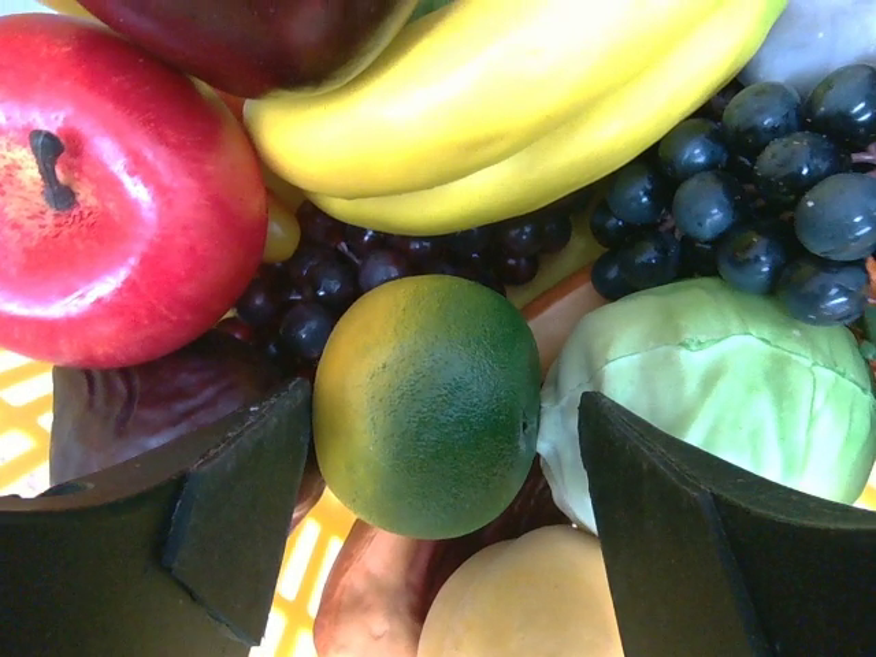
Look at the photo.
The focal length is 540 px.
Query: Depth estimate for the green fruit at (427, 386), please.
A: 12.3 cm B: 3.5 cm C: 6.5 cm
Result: A: 12.3 cm
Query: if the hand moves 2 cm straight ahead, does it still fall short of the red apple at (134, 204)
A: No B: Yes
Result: A: No
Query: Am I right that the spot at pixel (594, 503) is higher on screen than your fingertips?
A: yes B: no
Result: B: no
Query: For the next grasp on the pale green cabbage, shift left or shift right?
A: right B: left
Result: A: right
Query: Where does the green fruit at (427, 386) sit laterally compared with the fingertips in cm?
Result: left 0.3 cm
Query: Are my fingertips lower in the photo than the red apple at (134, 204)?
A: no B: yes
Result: B: yes
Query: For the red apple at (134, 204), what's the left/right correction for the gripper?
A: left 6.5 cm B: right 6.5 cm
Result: A: left 6.5 cm
